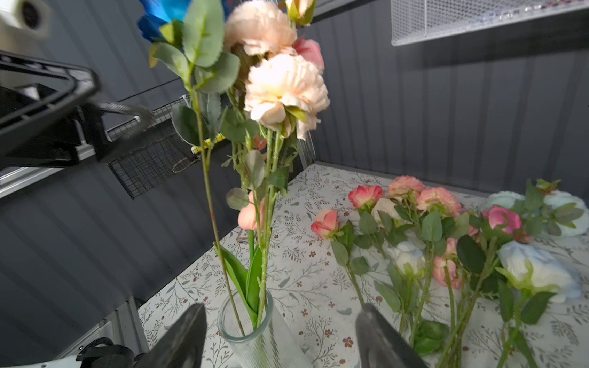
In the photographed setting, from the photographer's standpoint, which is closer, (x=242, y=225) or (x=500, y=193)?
(x=242, y=225)

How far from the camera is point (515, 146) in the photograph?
51.0 cm

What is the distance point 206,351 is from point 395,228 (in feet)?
1.447

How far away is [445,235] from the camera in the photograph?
431mm

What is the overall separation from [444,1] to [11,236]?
2.949 feet

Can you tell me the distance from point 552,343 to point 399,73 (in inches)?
20.76

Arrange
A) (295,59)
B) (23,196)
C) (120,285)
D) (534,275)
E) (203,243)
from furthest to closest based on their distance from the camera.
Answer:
(203,243), (120,285), (23,196), (534,275), (295,59)

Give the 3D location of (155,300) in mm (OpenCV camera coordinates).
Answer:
(-361, 283, 586)

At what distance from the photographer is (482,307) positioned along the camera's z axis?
1.269 feet

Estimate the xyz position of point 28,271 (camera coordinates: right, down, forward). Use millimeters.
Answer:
(-576, 177, 474)

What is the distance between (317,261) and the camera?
54.5 centimetres

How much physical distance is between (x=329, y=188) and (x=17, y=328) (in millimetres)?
821

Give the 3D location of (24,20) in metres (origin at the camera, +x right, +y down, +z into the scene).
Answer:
(-0.230, -0.131, 0.185)

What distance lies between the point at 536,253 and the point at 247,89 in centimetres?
44.8

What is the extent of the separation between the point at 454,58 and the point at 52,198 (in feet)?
2.950

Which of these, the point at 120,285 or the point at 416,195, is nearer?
the point at 416,195

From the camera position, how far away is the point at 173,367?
6.3 centimetres

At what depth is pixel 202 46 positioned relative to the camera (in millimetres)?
159

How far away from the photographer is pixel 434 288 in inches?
16.94

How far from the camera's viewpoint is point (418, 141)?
649mm

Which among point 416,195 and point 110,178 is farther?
point 110,178

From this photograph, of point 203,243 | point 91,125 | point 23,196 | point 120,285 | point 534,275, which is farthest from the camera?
point 203,243

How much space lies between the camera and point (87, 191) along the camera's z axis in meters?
0.518
